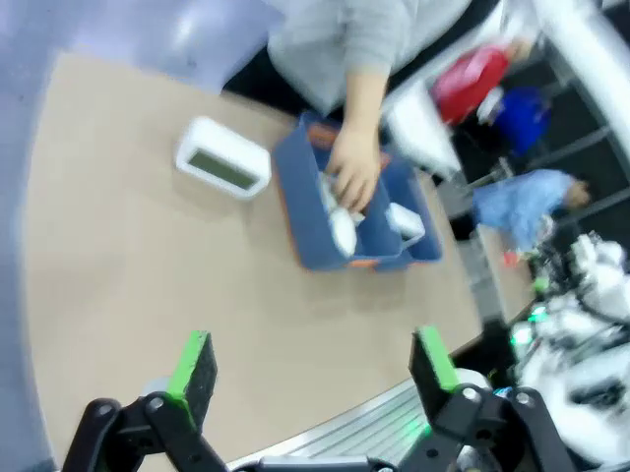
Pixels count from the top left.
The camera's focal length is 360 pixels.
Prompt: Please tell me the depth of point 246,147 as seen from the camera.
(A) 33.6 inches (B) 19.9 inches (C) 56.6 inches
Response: (B) 19.9 inches

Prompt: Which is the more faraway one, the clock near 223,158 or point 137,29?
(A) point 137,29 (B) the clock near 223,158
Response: (A) point 137,29

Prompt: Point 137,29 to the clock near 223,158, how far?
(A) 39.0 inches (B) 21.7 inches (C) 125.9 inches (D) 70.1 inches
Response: (D) 70.1 inches

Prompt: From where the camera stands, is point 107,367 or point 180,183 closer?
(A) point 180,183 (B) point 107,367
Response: (B) point 107,367

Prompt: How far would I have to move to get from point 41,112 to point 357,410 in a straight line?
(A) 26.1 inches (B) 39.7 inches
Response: (A) 26.1 inches

